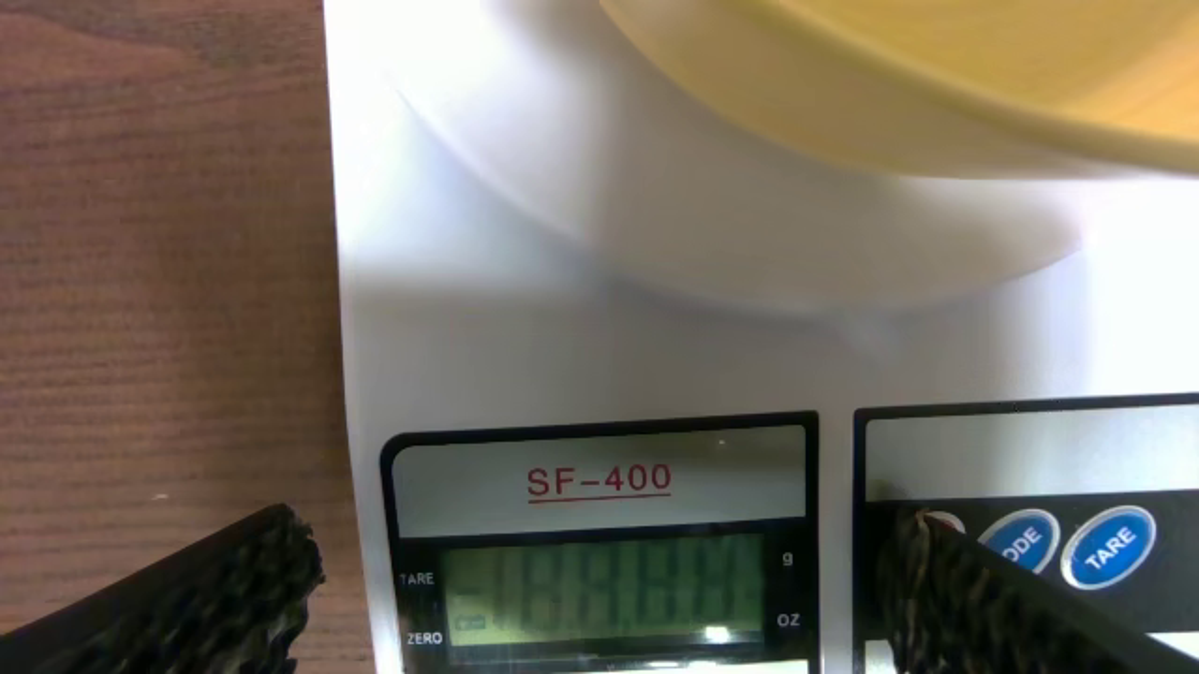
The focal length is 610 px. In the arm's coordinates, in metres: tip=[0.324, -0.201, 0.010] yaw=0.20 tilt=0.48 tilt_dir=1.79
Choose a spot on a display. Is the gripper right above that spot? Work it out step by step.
Display: at (664, 586)
Spot straight below the gripper: (599, 550)
Gap right in the picture ≈ 0.011 m
Gap up in the picture ≈ -0.006 m
Picture right, in the arm's axes = (cos(yaw), sin(yaw)) = (cos(0.20), sin(0.20)) = (0.980, 0.199)
Picture up, in the arm's axes = (-sin(yaw), cos(yaw)) = (-0.199, 0.980)
Move = gap right × picture right + gap up × picture up = 0.011 × (0.980, 0.199) + (-0.006) × (-0.199, 0.980) = (0.012, -0.004) m
Target = tip + move = (0.324, -0.201) + (0.012, -0.004) = (0.336, -0.205) m
Length of the move = √(0.012² + (-0.004)²) = 0.013 m
Lined up (within 0.02 m)? 0.013 < 0.02, so yes
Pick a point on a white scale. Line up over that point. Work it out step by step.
White scale: at (506, 337)
Spot straight below the gripper: (599, 550)
Gap right in the picture ≈ -0.014 m
Gap up in the picture ≈ 0.033 m
Picture right, in the arm's axes = (cos(yaw), sin(yaw)) = (cos(0.20), sin(0.20)) = (0.980, 0.199)
Picture up, in the arm's axes = (-sin(yaw), cos(yaw)) = (-0.199, 0.980)
Move = gap right × picture right + gap up × picture up = -0.014 × (0.980, 0.199) + 0.033 × (-0.199, 0.980) = (-0.020, 0.030) m
Target = tip + move = (0.324, -0.201) + (-0.020, 0.030) = (0.304, -0.171) m
Length of the move = √((-0.020)² + 0.030²) = 0.036 m
Lined up to begin with (within 0.02 m)? 0.036 ≥ 0.02, so no
